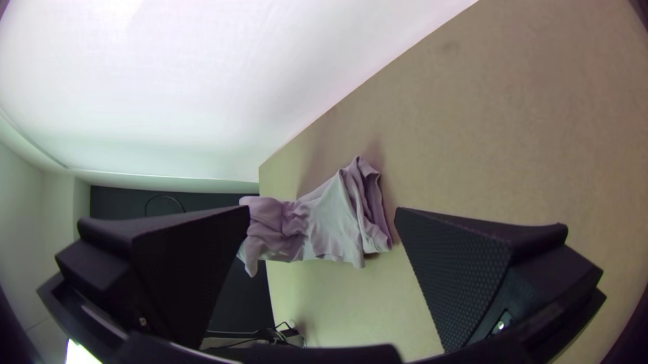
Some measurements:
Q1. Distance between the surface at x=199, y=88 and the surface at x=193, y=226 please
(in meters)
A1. Around 0.471 m.

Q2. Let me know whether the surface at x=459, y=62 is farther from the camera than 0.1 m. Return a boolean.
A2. True

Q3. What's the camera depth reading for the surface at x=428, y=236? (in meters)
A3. I'd say 0.076 m.

